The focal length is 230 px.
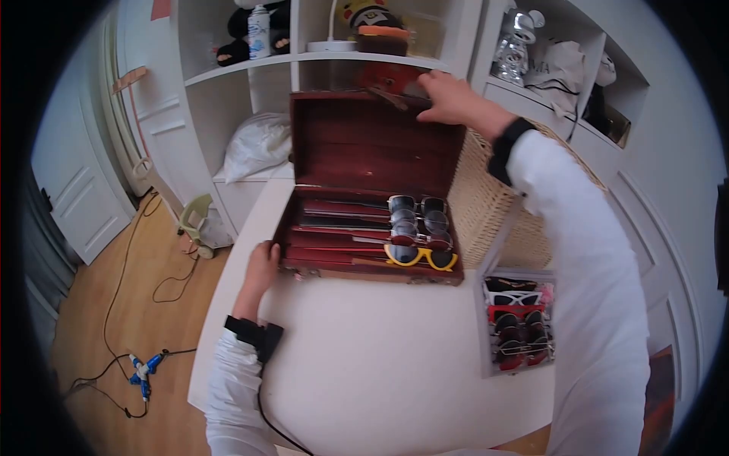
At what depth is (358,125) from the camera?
21.42 inches

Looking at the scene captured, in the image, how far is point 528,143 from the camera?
181 millimetres

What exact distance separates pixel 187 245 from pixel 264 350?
147.7 cm

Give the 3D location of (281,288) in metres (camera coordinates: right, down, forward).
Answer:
(-0.179, 0.095, 0.398)

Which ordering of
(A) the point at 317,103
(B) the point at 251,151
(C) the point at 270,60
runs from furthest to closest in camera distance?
(B) the point at 251,151 → (A) the point at 317,103 → (C) the point at 270,60

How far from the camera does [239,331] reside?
276 mm

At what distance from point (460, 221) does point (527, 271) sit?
0.626 ft

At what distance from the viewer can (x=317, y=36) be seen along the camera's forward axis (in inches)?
15.24

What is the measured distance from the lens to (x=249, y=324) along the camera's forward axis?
296 mm

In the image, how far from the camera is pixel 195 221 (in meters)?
1.056

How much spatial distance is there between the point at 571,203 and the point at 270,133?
0.751 meters

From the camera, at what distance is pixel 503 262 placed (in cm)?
48.7

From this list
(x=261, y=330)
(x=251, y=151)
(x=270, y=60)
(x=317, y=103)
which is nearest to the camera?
(x=261, y=330)

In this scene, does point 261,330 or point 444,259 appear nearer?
point 261,330

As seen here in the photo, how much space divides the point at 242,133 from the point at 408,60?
551 mm

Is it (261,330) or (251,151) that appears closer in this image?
(261,330)

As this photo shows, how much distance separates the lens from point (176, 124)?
0.421m

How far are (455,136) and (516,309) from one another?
0.464 m

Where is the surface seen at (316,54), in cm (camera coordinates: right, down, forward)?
(-13.4, -39.4, 37.7)

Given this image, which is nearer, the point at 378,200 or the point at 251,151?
the point at 378,200

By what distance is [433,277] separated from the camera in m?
0.405

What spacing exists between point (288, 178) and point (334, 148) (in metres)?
0.182

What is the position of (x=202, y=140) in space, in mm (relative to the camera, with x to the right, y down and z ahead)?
(-700, -384, 667)
